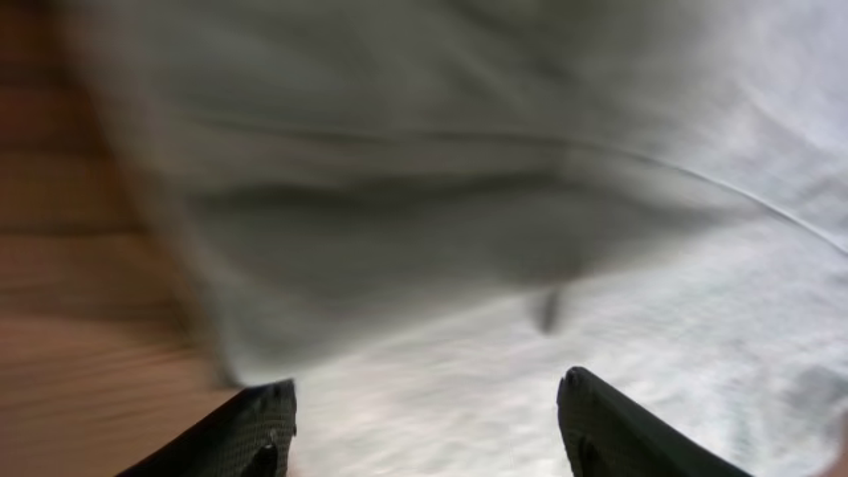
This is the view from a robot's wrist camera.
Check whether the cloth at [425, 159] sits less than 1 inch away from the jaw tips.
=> no
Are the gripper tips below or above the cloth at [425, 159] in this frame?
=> below
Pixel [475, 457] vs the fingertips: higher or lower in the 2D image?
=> lower
